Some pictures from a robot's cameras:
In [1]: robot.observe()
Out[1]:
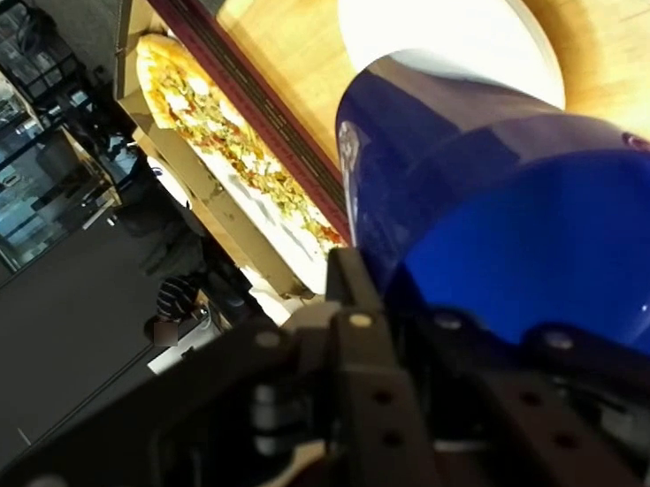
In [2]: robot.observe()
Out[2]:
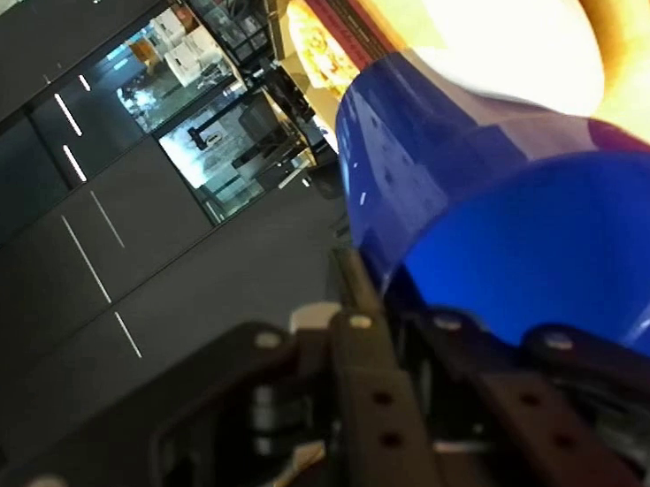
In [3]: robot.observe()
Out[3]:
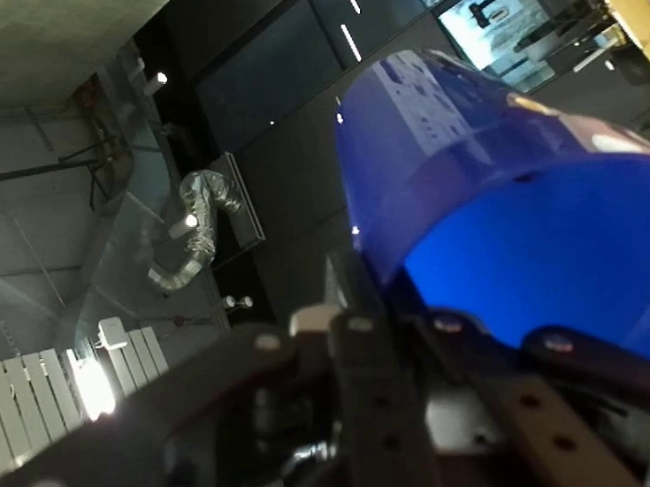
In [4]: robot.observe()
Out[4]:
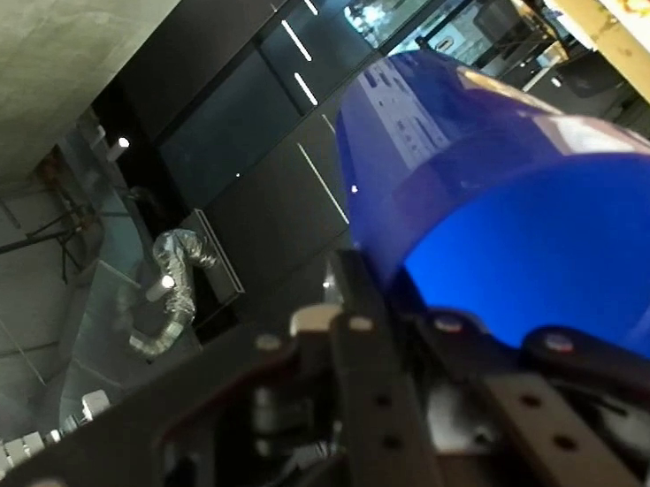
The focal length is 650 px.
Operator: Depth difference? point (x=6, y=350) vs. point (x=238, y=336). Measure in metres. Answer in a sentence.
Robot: In this image, point (x=6, y=350) is behind point (x=238, y=336) by roughly 4.167 m.
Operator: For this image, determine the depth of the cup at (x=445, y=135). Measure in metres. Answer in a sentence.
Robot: Seen from the camera, the cup at (x=445, y=135) lies at a depth of 0.163 m.
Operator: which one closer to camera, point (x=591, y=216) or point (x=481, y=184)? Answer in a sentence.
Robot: Of point (x=591, y=216) and point (x=481, y=184), the one in front from the camera's view is point (x=481, y=184).
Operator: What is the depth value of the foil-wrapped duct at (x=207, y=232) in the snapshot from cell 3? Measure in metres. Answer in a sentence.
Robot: In camera coordinates, the foil-wrapped duct at (x=207, y=232) in the snapshot from cell 3 has a depth of 5.270 m.
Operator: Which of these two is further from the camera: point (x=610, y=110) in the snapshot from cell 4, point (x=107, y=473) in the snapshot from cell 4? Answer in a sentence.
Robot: Measured from the camera, the farther of point (x=610, y=110) in the snapshot from cell 4 and point (x=107, y=473) in the snapshot from cell 4 is point (x=610, y=110) in the snapshot from cell 4.
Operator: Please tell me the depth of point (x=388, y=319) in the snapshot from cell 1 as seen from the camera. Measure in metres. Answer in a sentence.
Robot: Point (x=388, y=319) in the snapshot from cell 1 is at a depth of 0.140 m.
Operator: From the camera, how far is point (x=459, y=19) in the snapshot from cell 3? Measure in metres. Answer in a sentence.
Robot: From where the picture was taken, point (x=459, y=19) in the snapshot from cell 3 is about 5.449 m away.
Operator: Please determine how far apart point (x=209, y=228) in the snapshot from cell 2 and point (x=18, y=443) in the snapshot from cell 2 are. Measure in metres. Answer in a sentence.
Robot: A string stretched from point (x=209, y=228) in the snapshot from cell 2 to point (x=18, y=443) in the snapshot from cell 2 would measure 2.397 m.
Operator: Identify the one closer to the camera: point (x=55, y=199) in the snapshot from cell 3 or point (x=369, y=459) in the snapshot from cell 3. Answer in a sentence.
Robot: Between point (x=369, y=459) in the snapshot from cell 3 and point (x=55, y=199) in the snapshot from cell 3, the nearer to the camera turns out to be point (x=369, y=459) in the snapshot from cell 3.
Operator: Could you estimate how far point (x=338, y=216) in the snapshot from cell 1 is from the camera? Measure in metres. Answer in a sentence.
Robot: Relative to the camera, point (x=338, y=216) in the snapshot from cell 1 sits at a depth of 0.641 m.
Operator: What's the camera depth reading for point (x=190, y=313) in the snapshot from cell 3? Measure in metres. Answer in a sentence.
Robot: Point (x=190, y=313) in the snapshot from cell 3 is at a depth of 5.354 m.
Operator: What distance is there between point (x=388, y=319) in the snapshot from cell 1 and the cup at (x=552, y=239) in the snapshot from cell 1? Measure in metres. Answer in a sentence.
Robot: The Euclidean distance from point (x=388, y=319) in the snapshot from cell 1 to the cup at (x=552, y=239) in the snapshot from cell 1 measures 0.082 m.
